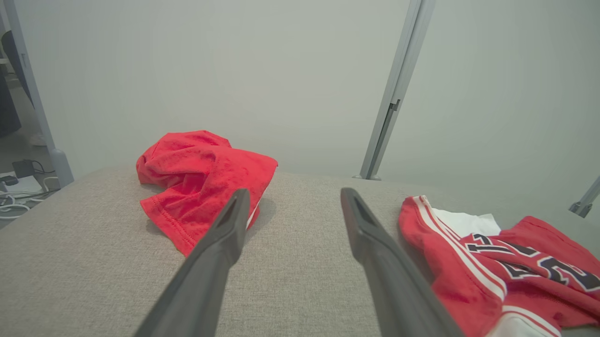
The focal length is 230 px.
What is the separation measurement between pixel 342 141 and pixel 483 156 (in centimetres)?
52.6

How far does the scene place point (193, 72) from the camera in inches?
23.91

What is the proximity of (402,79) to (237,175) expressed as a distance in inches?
24.82

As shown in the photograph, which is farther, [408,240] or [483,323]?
[408,240]

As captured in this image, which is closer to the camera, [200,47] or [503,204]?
[503,204]

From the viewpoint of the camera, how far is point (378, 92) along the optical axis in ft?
2.203

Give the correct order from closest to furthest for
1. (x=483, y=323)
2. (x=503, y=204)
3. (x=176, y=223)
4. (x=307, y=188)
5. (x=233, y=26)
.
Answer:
1. (x=483, y=323)
2. (x=176, y=223)
3. (x=307, y=188)
4. (x=503, y=204)
5. (x=233, y=26)

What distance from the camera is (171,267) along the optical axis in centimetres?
22.0

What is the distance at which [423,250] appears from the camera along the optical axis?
0.815ft

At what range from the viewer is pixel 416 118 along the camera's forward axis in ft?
2.386

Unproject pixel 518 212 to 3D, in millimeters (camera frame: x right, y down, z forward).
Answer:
(433, 66, 440)

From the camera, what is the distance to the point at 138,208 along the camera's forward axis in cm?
29.4

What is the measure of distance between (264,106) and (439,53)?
1.719ft

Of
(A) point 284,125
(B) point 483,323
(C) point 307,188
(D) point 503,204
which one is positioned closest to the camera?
(B) point 483,323

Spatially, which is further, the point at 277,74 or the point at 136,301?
the point at 277,74

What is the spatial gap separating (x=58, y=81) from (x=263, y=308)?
0.825 meters

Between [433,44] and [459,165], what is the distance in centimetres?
42.9

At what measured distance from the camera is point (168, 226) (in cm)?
25.2

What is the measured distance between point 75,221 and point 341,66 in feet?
2.108

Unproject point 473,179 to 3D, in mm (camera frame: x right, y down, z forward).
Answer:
(647, -1, 848)

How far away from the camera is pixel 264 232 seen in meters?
0.279

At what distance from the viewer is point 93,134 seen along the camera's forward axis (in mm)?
658

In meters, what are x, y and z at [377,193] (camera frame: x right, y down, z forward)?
(0.140, 0.026, 0.421)
